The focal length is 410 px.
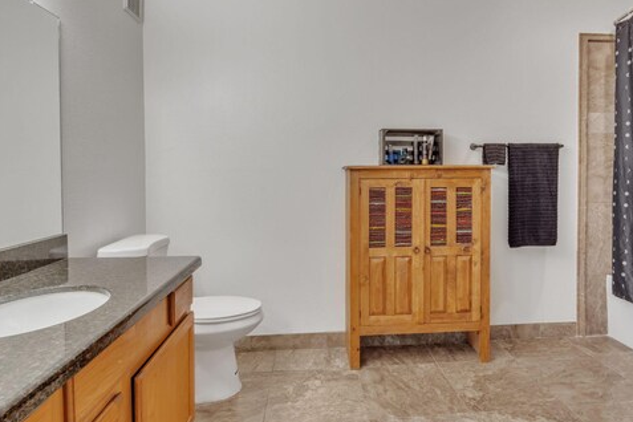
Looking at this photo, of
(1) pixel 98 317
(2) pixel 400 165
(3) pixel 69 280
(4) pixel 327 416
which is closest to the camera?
(1) pixel 98 317

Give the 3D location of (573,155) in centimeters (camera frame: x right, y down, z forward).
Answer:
(185, -40, 280)

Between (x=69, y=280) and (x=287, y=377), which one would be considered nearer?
(x=69, y=280)

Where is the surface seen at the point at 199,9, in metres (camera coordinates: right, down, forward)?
(-0.76, -1.33, 2.69)

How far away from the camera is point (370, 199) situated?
2449 millimetres

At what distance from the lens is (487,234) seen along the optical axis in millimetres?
2467

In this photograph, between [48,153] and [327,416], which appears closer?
[48,153]

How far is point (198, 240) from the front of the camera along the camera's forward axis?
283 cm

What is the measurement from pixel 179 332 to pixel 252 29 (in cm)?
197

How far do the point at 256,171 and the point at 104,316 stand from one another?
5.74 ft

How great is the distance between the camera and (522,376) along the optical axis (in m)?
2.38

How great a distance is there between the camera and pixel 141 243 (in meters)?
2.26

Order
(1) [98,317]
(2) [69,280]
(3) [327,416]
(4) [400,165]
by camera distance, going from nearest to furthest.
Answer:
1. (1) [98,317]
2. (2) [69,280]
3. (3) [327,416]
4. (4) [400,165]

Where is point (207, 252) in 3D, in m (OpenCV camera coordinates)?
(-0.72, 0.27, 2.84)

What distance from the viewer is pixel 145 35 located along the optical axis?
2.70 meters

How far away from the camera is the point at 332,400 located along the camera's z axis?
2232 millimetres

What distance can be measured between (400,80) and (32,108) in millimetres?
2046

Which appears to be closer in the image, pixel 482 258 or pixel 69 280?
pixel 69 280

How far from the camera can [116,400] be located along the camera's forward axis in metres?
1.17

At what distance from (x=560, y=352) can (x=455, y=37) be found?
2.23 meters

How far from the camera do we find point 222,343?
2.23 m

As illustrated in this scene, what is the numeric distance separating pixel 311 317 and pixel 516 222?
1.56m

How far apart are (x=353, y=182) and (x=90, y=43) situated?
1543 millimetres
